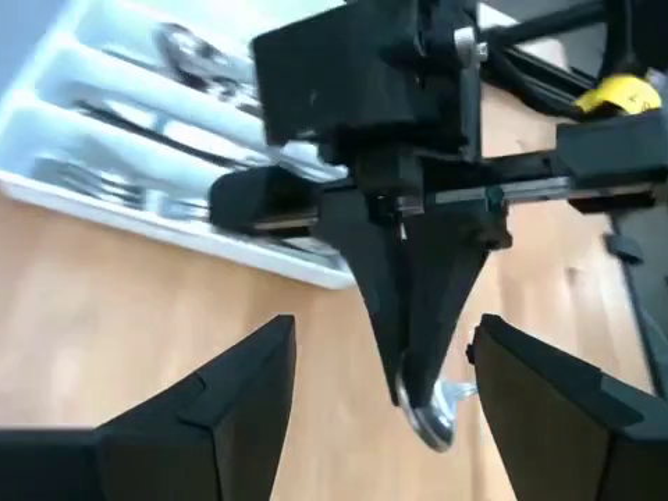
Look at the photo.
The distance from the camera to the surface at 603,221 is 541 millimetres.
The surface at 199,359 lies at roughly 305 millimetres from the camera.
Measured from the camera, the surface at 578,178 is 151 millimetres away.
The surface at 340,49 appears at a camera distance of 130 millimetres.
The distance from the camera to the surface at 35,221 is 305 millimetres.
Seen from the camera, of the surface at 181,174 and the surface at 427,110 the further one is the surface at 181,174.
